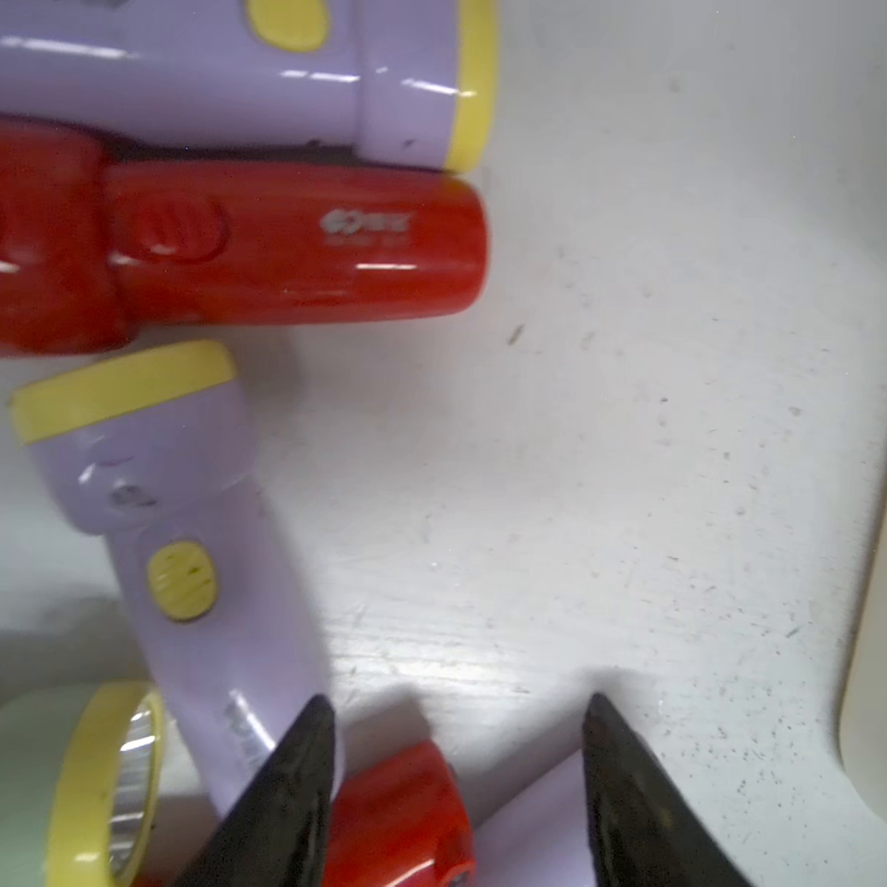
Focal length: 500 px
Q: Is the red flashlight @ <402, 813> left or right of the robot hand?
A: left
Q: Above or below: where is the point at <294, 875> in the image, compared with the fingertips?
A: below
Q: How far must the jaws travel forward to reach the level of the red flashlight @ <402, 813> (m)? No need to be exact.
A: 0.02
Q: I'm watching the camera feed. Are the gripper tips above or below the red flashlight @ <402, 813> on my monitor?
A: above
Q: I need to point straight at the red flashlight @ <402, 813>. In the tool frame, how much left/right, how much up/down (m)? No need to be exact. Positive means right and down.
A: [-0.02, 0.07]
